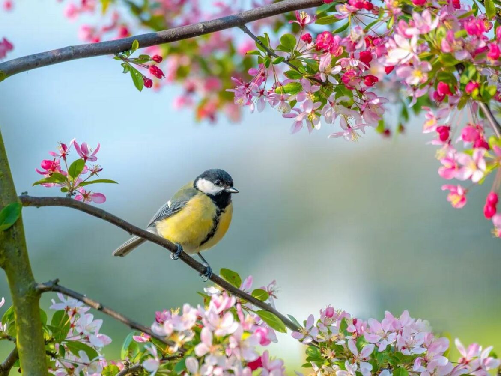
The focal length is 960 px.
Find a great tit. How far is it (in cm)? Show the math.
Pixel: (193, 216)
Edge pixels: (120, 256), (232, 186)
Size in pixels = √((232 - 120)² + (256 - 186)²) = 132 px
Actual size ≈ 11.2 cm
Depth = focal length · actual size / size in pixels = 960 · 11.2 / 132 = 81.5 cm
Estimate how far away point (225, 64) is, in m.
0.974
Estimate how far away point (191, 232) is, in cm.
79.7
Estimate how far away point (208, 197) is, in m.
0.822
